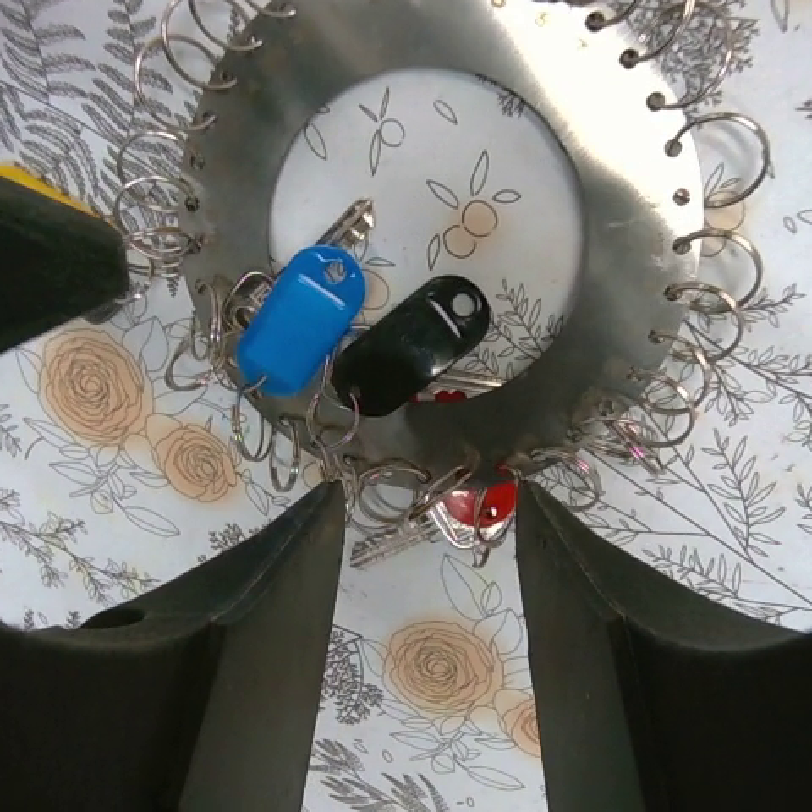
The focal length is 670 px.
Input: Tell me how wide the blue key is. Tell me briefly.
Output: Around 0.9 in, I'd say.
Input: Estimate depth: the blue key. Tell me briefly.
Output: It's 7.0 in away.
